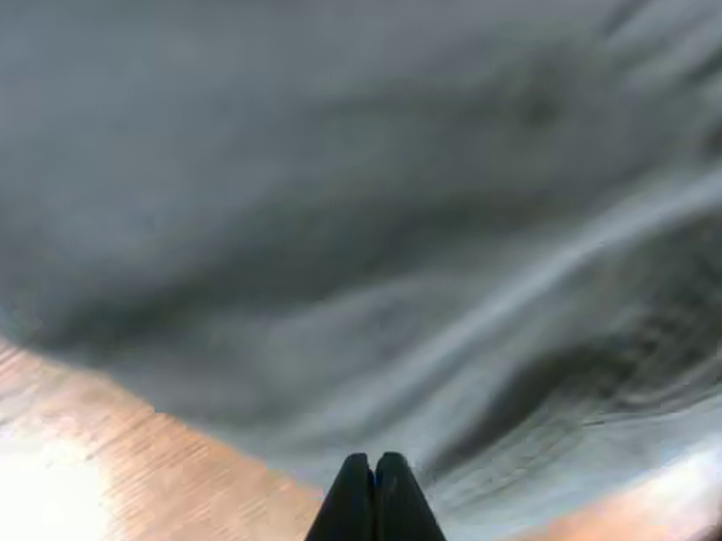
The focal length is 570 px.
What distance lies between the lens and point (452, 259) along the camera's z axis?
0.516 feet

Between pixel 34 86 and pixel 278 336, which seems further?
pixel 278 336

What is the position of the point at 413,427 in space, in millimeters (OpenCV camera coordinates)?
(16, 49, 175)

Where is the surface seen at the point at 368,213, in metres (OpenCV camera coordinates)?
(0.002, -0.014, 0.146)

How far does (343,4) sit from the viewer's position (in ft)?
0.389

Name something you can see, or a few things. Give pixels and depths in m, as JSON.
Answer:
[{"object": "shorts", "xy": [343, 173], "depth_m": 0.139}]

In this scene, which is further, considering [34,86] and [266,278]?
[266,278]

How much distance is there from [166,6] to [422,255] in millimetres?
84

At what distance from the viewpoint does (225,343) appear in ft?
0.478

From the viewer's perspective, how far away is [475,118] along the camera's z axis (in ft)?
0.469

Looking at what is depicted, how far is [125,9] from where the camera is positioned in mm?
109

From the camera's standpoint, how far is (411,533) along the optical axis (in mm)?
65

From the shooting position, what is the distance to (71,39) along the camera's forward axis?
108mm

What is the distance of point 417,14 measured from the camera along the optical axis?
124 mm

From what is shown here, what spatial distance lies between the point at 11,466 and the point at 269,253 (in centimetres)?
8.4

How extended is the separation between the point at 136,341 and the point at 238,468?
0.164 ft

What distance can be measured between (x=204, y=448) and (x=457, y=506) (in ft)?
0.302
